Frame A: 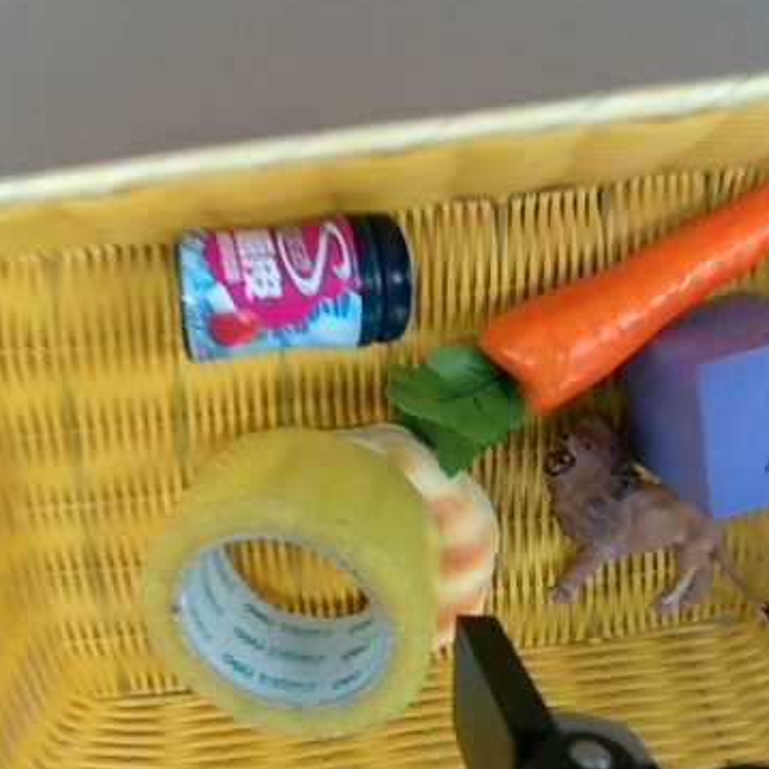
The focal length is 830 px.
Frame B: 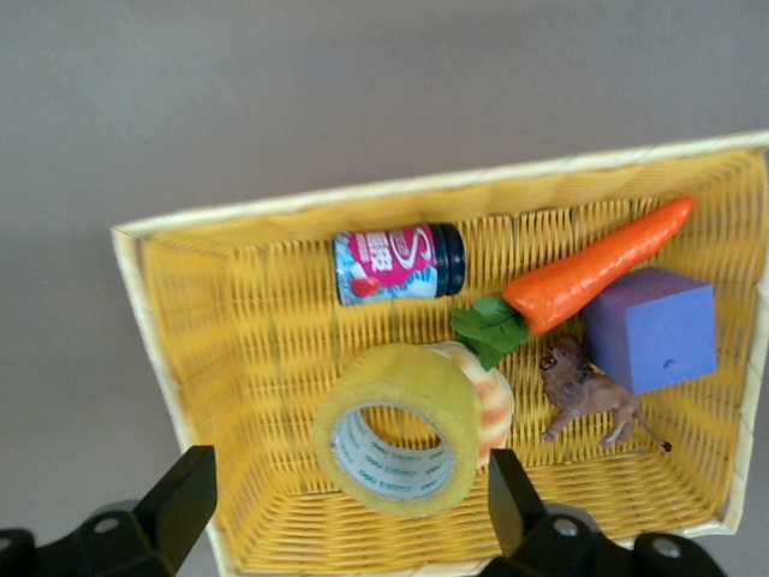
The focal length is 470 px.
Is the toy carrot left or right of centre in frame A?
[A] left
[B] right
[B]
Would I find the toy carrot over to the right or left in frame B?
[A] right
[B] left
[A]
